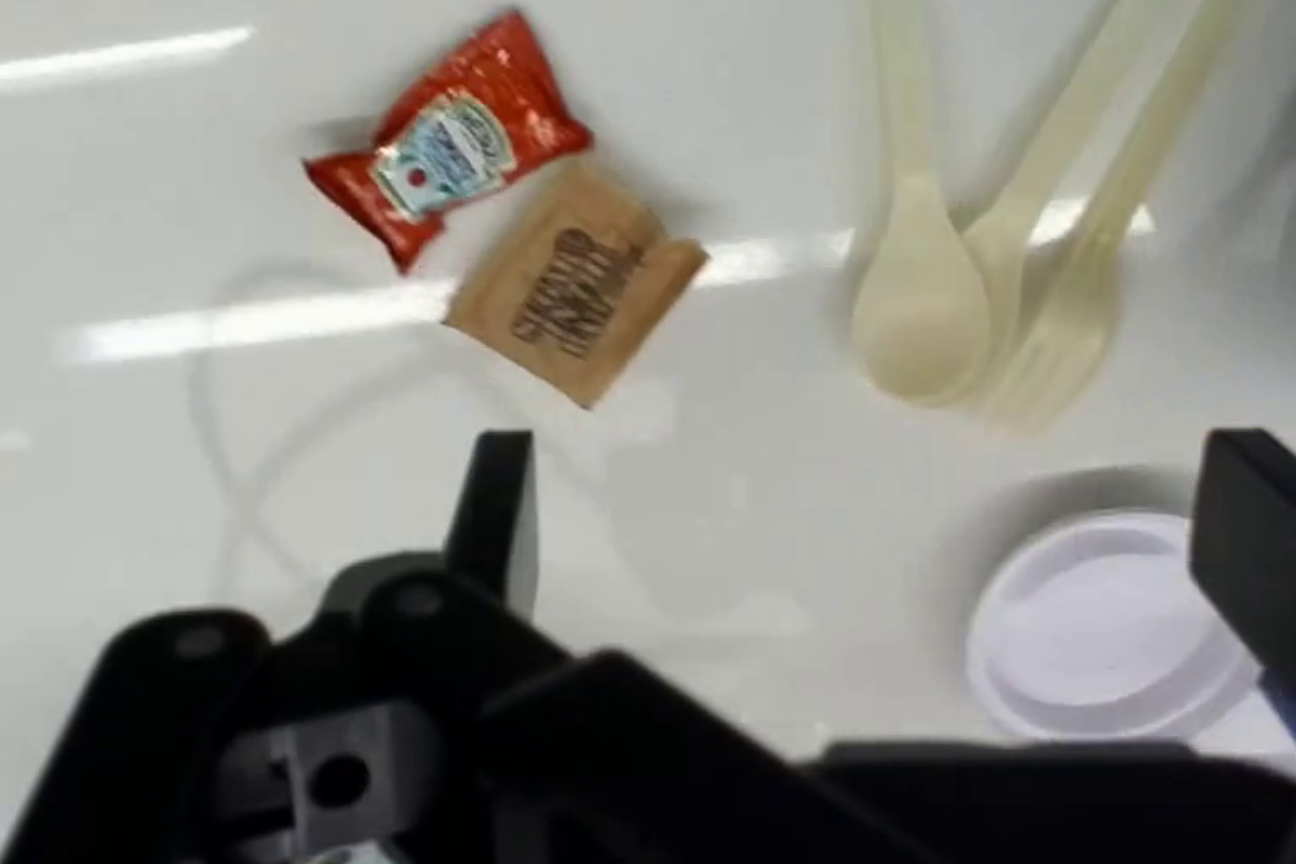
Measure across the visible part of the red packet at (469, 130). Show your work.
Physical span ≈ 6.2 cm
Endpoints: (348, 211), (553, 75)
Span in the image = √((553 - 348)² + (211 - 75)²) = 246 px
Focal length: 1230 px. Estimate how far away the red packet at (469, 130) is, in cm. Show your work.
Distance from the camera = focal length × physical span / span in the image = 1230 × 6.2 / 246 = 31.0 cm
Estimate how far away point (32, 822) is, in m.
0.09
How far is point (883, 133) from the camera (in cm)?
32.3
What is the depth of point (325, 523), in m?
0.37
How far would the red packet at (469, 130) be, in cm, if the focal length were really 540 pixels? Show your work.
Distance from the camera = focal length × physical span / span in the image = 540 × 6.2 / 246 = 13.6 cm
